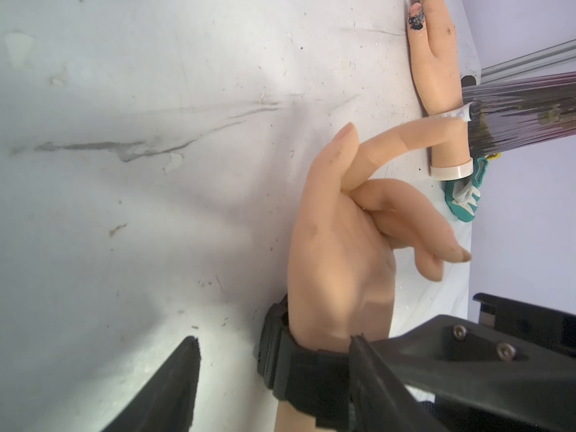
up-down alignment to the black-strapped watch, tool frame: 1.3 cm down.
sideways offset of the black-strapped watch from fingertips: 1.3 cm right.
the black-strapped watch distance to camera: 10.0 cm.
